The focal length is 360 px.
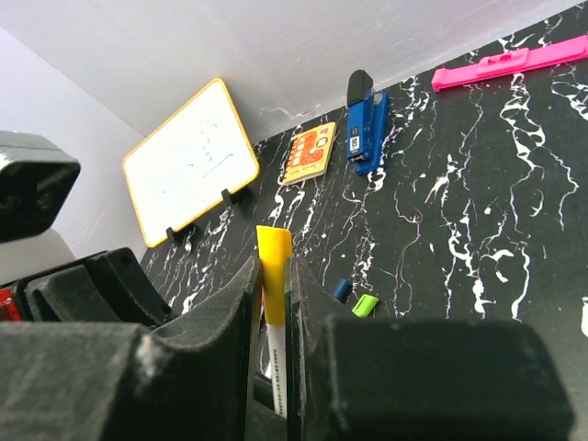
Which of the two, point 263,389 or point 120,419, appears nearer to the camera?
point 120,419

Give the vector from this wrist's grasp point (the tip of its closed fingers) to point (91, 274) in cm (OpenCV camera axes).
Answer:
(-8.8, 0.7, 2.1)

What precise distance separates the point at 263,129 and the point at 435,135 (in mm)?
377

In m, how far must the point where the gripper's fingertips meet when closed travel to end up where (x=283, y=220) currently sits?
0.375

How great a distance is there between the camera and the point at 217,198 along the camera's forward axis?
63.2 centimetres

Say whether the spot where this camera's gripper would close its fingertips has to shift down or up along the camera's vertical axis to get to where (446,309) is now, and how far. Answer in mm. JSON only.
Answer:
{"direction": "down", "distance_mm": 55}

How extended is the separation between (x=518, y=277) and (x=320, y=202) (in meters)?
0.264

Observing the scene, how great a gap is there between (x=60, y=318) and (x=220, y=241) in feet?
1.553

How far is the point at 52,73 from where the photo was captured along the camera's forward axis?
28.71 inches

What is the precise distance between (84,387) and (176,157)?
70.4 cm

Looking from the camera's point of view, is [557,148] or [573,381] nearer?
[573,381]

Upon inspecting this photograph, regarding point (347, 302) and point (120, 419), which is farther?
point (347, 302)

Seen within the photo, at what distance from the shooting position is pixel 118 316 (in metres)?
0.172

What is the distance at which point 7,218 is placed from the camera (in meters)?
0.146

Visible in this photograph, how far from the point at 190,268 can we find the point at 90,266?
1.517ft

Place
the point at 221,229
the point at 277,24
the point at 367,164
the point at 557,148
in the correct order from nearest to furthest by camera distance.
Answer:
the point at 557,148 < the point at 367,164 < the point at 277,24 < the point at 221,229

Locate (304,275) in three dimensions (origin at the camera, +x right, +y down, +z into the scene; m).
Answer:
(0.003, 0.017, 0.117)

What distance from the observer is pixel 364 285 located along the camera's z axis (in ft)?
1.217

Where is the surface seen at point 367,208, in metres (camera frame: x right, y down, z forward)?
(0.086, -0.019, 0.429)

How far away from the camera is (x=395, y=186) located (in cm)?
41.8

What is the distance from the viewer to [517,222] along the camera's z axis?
0.304m

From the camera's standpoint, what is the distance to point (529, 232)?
293 mm

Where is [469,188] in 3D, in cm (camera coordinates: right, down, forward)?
(17.2, -3.4, 35.3)

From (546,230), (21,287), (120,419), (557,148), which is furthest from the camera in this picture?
(557,148)

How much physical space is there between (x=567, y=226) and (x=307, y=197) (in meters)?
0.312

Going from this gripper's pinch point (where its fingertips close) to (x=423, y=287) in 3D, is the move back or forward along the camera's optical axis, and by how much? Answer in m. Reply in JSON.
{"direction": "forward", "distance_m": 0.178}

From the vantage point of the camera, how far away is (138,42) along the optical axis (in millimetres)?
637
